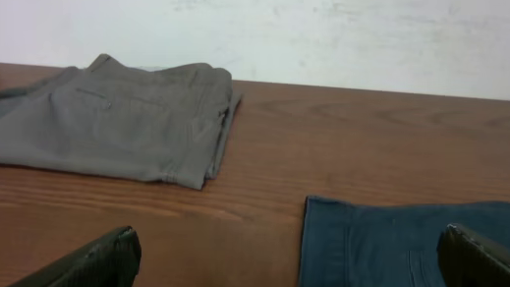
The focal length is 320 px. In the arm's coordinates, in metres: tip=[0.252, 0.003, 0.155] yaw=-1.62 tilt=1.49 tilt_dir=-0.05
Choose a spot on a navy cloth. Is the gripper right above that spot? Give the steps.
Navy cloth: at (369, 265)
Where the gripper would land: below the image
Offset right in the image ~ 0.087 m
Offset up in the image ~ 0.116 m
Image right, in the arm's axes = (cos(yaw), sin(yaw)) = (cos(-1.62), sin(-1.62)) = (-0.049, -0.999)
Image up, in the arm's axes = (-sin(yaw), cos(yaw)) = (0.999, -0.049)
Move = offset right * image right + offset up * image up = 0.087 * (-0.049, -0.999) + 0.116 * (0.999, -0.049) = (0.112, -0.093) m
Target = tip + move = (0.252, 0.003) + (0.112, -0.093) = (0.364, -0.090) m
Distance to move = sqrt(0.112**2 + (-0.093)**2) = 0.146 m
Lined up (within 0.02 m)? 0.146 >= 0.02, so no
